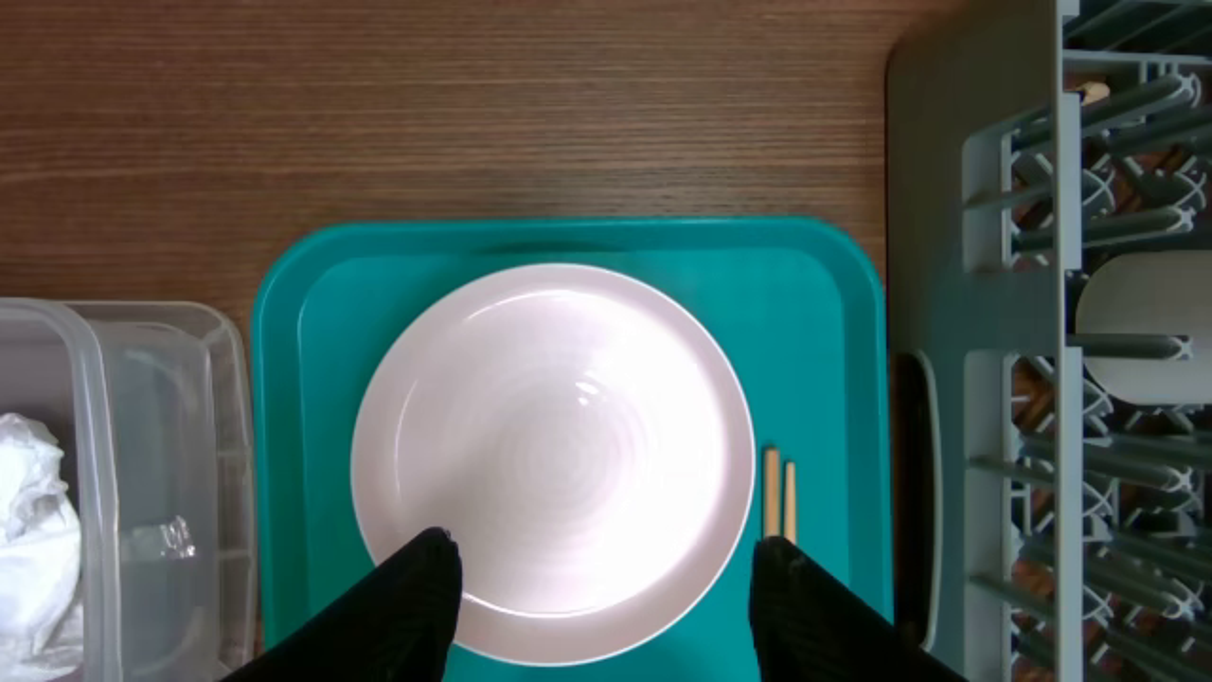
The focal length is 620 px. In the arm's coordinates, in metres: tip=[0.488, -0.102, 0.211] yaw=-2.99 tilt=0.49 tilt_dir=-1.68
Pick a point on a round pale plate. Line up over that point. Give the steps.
Round pale plate: pixel (553, 434)
Where the gripper would land: (547, 417)
Error right in the image ~ 0.004 m
Error up in the image ~ -0.009 m
Image right, in the arm's axes = (cos(yaw), sin(yaw)) = (cos(-2.99), sin(-2.99)) = (-0.989, -0.151)
Image up, in the arm's axes = (-sin(yaw), cos(yaw)) = (0.151, -0.989)
Move = error right * image right + error up * image up = 0.004 * (-0.989, -0.151) + (-0.009) * (0.151, -0.989) = (-0.005, 0.008) m
Target = tip + move = (0.488, -0.102) + (-0.005, 0.008) = (0.483, -0.094) m
Distance to move = sqrt((-0.005)**2 + 0.008**2) = 0.009 m
Lined up to begin with (within 0.02 m)? 0.009 < 0.02, so yes
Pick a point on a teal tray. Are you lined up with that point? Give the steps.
Teal tray: pixel (771, 277)
Where the gripper would land: (547, 417)
Error right in the image ~ 0.114 m
Error up in the image ~ 0.071 m
Image right, in the arm's axes = (cos(yaw), sin(yaw)) = (cos(-2.99), sin(-2.99)) = (-0.989, -0.151)
Image up, in the arm's axes = (-sin(yaw), cos(yaw)) = (0.151, -0.989)
Move = error right * image right + error up * image up = 0.114 * (-0.989, -0.151) + 0.071 * (0.151, -0.989) = (-0.102, -0.087) m
Target = tip + move = (0.488, -0.102) + (-0.102, -0.087) = (0.386, -0.189) m
Distance to move = sqrt((-0.102)**2 + (-0.087)**2) = 0.134 m
Lined up (within 0.02 m)? 0.134 >= 0.02, so no
